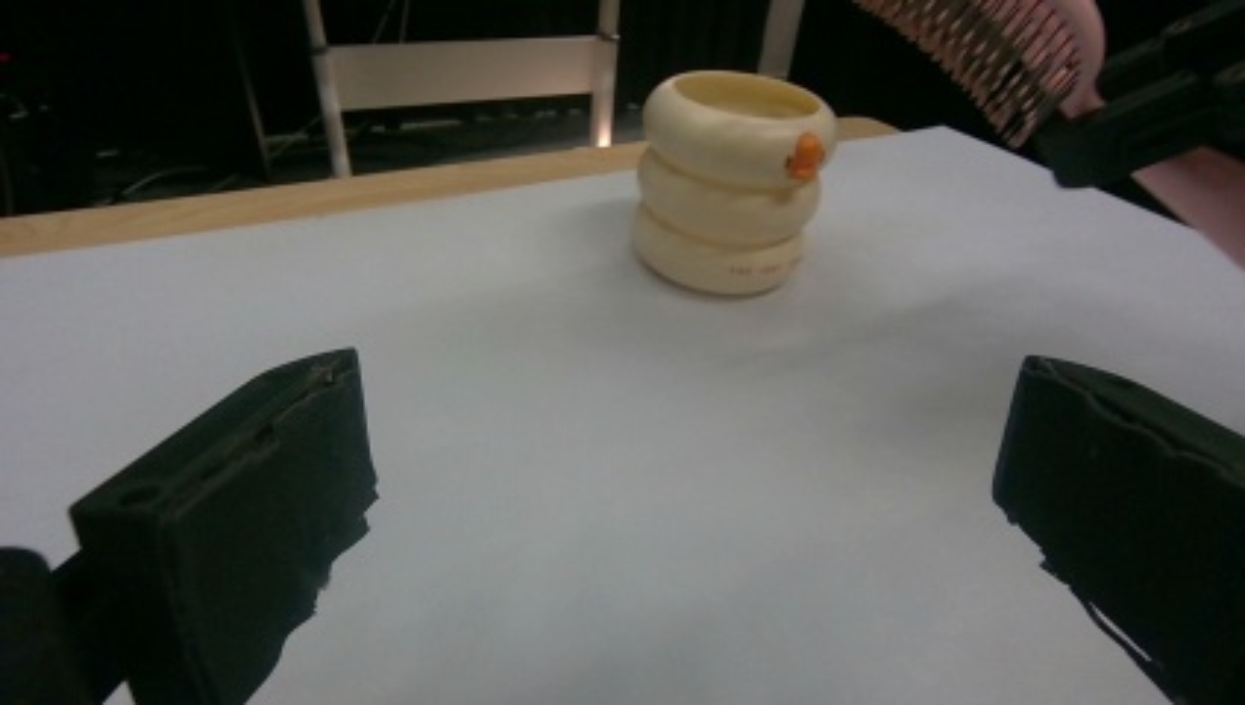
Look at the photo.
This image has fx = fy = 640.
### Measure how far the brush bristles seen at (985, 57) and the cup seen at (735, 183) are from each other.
12.9 centimeters

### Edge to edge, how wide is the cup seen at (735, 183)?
9.8 centimeters

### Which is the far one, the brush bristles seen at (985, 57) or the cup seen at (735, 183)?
The cup

